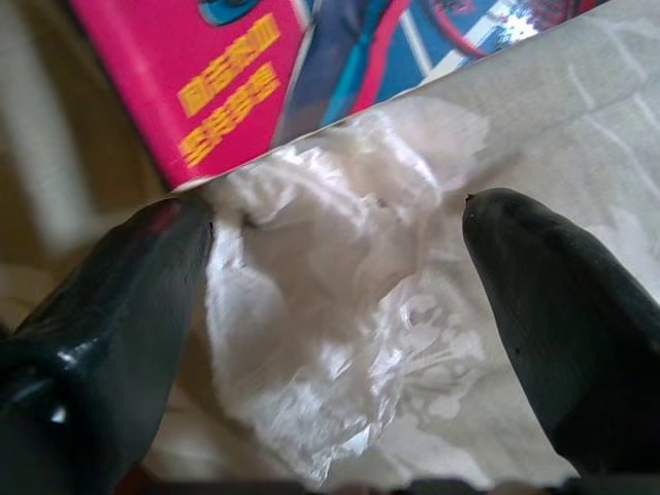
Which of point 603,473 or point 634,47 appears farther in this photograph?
point 634,47

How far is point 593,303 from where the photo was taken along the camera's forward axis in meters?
0.062

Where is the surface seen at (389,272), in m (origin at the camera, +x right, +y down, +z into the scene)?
(0.016, 0.007, 0.110)

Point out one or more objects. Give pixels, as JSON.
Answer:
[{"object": "crumpled clear plastic wrapper", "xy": [330, 310]}]

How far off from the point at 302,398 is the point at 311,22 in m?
0.092

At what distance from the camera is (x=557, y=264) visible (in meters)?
0.068

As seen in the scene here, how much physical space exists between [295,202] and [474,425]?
102mm

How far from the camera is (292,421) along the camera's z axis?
0.106 meters

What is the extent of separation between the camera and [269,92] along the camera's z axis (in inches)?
3.88

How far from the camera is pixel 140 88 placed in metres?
0.088

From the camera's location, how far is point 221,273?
0.101m

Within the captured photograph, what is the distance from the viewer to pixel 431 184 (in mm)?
113

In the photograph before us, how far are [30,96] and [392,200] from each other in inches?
3.64

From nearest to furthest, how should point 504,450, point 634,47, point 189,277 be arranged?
point 189,277, point 634,47, point 504,450

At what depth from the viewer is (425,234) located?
11.5cm

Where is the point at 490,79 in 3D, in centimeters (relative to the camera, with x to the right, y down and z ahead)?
(4.4, -4.5, 11.2)
